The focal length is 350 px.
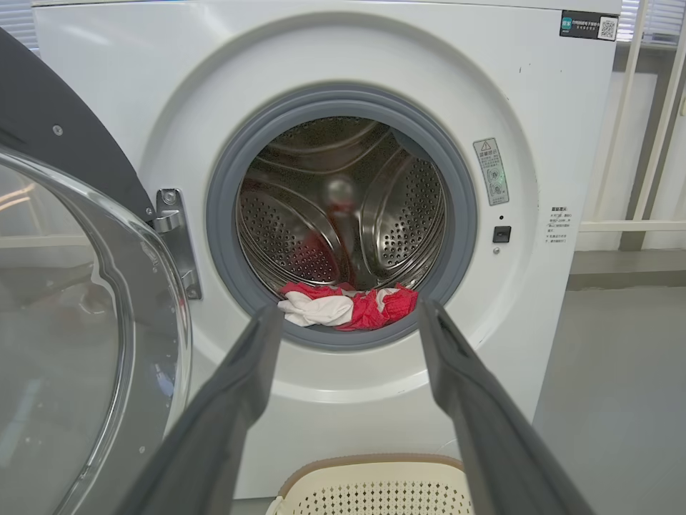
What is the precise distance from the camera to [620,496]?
0.533m

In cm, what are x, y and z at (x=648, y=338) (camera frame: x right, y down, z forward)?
(85.6, 22.9, 92.5)

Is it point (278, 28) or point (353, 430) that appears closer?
point (278, 28)

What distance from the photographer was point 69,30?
1.015 feet

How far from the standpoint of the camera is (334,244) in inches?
30.03

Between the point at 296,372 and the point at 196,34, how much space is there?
1.310ft

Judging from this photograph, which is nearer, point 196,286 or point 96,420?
point 96,420

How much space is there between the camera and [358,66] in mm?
348

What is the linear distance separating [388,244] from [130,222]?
0.554 metres

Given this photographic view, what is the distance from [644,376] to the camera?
78.8 centimetres

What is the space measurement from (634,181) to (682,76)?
0.351 m

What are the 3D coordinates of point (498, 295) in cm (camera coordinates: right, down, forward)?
(20.1, 4.9, 44.6)

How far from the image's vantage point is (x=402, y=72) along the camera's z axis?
0.351 m

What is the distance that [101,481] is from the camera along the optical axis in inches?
10.86

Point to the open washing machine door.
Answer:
[24, 285]

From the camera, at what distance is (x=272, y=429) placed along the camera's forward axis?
1.599ft

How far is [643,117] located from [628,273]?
530mm

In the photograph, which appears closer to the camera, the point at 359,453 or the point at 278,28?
the point at 278,28
